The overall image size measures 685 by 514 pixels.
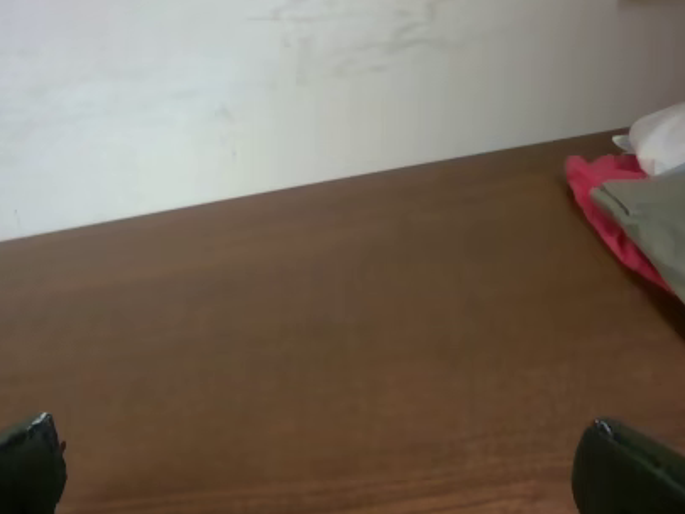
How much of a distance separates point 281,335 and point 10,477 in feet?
1.056

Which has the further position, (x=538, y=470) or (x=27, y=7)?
(x=27, y=7)

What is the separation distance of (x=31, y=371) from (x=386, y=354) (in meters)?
0.270

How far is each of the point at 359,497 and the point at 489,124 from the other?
45.3 centimetres

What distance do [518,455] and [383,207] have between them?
30.6cm

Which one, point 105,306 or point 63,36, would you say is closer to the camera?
point 105,306

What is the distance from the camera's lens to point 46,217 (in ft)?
2.049

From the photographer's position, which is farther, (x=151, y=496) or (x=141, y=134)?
(x=141, y=134)

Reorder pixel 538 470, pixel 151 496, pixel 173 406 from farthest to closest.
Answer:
pixel 173 406 → pixel 151 496 → pixel 538 470

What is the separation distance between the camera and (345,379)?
350mm

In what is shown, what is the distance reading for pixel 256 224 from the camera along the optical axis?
0.559 m

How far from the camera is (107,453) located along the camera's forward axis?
32.7cm

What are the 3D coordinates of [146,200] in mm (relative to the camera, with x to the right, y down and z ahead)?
(-228, -66, 624)

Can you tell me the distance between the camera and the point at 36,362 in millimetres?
415

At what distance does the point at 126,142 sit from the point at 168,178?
0.059 m

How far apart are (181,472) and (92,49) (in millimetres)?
433

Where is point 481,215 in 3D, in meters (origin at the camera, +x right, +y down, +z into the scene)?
(0.125, -0.038, 0.502)

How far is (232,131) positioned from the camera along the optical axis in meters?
0.589

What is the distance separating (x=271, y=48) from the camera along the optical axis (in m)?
0.548

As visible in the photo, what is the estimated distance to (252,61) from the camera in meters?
0.554

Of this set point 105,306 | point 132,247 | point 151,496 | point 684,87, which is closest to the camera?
point 151,496

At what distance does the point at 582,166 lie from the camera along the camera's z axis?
0.517 meters

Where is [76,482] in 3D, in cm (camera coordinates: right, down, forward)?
(-15.3, 13.0, 31.1)
